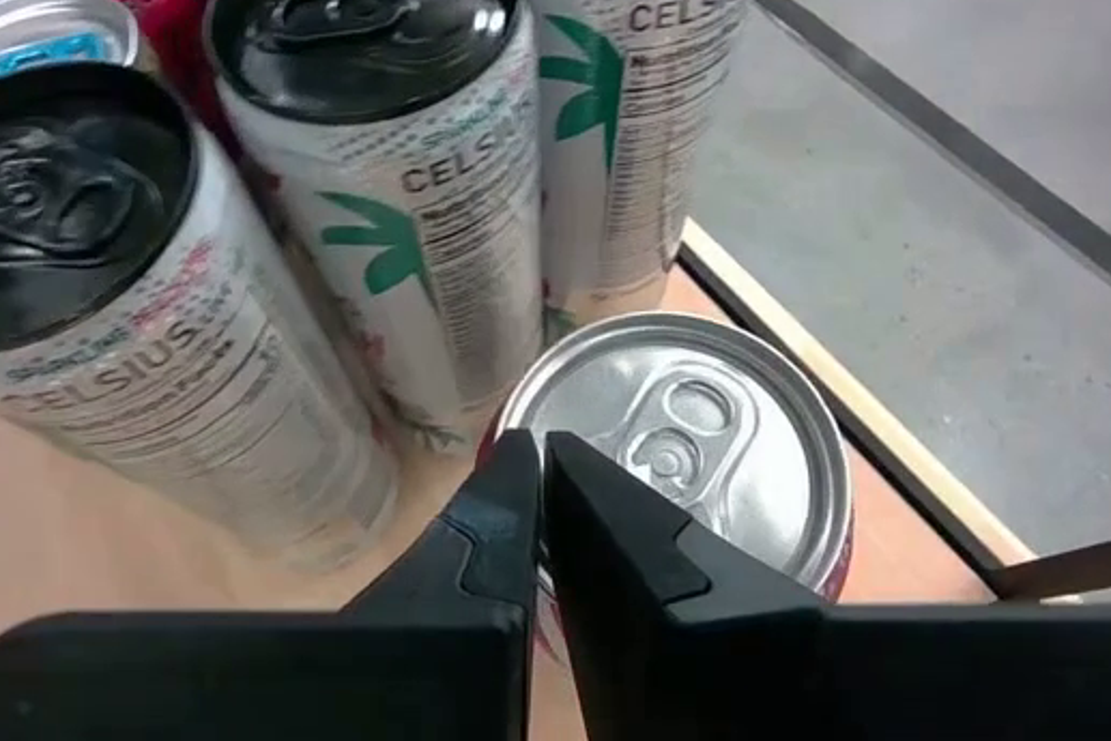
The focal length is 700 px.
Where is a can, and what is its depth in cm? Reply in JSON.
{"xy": [56, 260], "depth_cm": 9.9}
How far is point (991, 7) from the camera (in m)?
1.527
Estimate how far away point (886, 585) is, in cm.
21.2
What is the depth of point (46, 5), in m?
0.158
